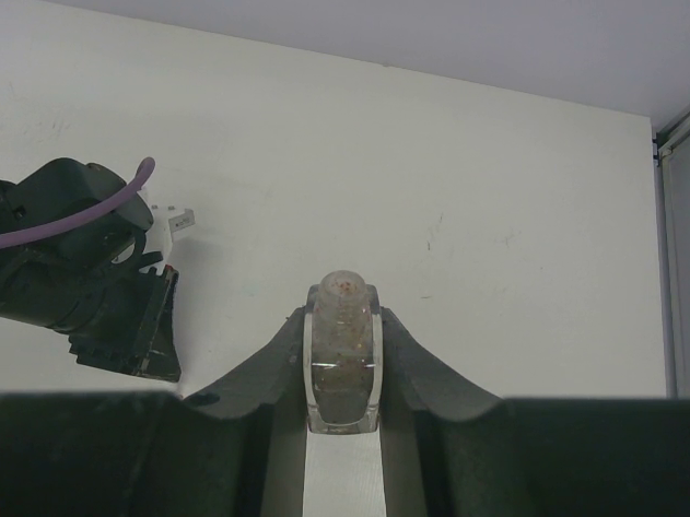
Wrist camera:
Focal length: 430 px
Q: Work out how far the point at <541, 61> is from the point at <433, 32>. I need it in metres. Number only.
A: 0.16
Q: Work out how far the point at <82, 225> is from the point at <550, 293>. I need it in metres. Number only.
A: 0.49
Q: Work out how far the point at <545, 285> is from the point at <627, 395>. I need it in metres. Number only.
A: 0.15
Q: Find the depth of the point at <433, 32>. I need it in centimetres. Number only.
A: 58
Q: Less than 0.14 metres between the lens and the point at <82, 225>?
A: no
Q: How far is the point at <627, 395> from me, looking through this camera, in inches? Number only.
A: 19
